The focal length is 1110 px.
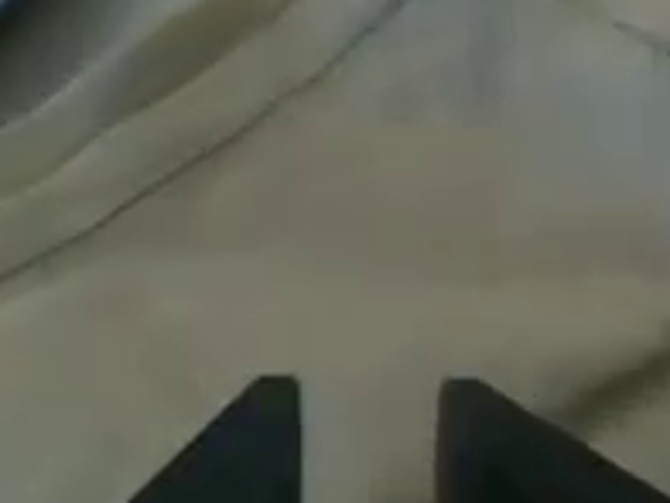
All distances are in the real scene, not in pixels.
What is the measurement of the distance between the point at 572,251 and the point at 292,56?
7.0 cm

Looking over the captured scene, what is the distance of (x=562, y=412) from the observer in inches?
7.93

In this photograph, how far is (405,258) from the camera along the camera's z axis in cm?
21.5

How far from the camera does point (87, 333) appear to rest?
208 mm

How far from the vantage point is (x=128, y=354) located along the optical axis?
0.676 feet

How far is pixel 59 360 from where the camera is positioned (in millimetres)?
205

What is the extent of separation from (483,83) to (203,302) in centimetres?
7.3

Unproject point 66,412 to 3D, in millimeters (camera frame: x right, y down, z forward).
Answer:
(-49, 29, 201)

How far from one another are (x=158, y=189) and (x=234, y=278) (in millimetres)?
25

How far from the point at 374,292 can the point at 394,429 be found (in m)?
0.03

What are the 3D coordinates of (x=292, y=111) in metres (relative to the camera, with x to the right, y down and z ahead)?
(-0.009, -0.029, 0.228)

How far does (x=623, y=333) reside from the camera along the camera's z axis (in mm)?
206

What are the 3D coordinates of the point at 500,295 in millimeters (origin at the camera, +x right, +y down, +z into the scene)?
(31, 8, 210)

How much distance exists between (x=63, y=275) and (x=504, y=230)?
8.6 cm

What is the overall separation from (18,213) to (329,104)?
0.07 meters

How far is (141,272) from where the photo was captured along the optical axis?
0.21m

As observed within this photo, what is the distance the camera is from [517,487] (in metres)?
0.08

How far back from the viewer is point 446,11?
0.767ft
